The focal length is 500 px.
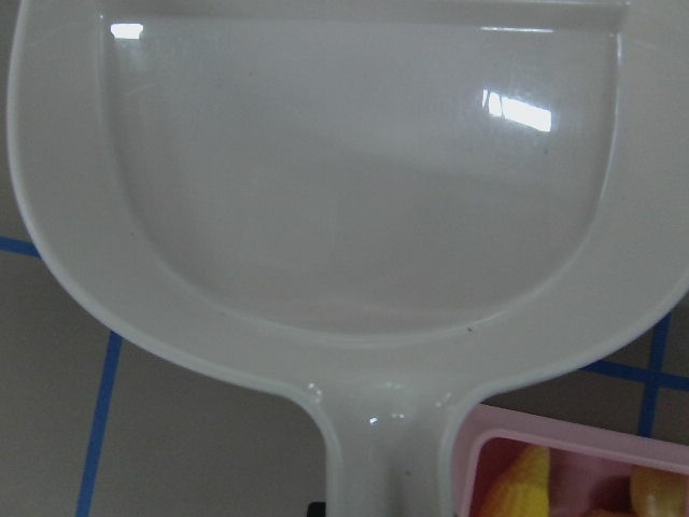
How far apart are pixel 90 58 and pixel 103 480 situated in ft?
1.068

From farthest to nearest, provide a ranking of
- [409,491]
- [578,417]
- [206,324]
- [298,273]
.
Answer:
1. [578,417]
2. [298,273]
3. [206,324]
4. [409,491]

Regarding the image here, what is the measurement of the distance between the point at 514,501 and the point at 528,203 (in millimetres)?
233

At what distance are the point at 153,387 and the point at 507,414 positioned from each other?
26.6 centimetres

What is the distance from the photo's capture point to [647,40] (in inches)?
7.35

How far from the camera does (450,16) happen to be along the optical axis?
19.6cm

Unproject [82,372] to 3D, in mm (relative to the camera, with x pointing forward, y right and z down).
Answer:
(385, -202, 85)

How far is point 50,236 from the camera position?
0.152 meters

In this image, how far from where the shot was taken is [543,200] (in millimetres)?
191

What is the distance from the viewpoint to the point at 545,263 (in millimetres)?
187

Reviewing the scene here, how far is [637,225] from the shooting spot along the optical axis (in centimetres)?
17.6

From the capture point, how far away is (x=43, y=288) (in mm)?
387

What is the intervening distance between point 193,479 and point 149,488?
0.035 meters

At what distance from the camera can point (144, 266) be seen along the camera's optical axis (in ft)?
0.576

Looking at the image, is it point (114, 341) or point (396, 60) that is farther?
point (114, 341)

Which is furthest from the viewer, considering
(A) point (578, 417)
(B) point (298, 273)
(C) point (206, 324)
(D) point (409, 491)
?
(A) point (578, 417)

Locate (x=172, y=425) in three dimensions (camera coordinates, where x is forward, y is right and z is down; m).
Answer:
(0.383, -0.132, 0.126)

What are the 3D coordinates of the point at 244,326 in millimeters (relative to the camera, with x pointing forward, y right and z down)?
(172, -34, 22)

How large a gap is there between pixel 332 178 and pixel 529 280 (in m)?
0.083

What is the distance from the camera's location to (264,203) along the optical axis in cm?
19.3

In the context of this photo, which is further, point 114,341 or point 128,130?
point 114,341

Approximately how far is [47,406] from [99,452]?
0.054 meters

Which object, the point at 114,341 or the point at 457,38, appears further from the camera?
the point at 114,341
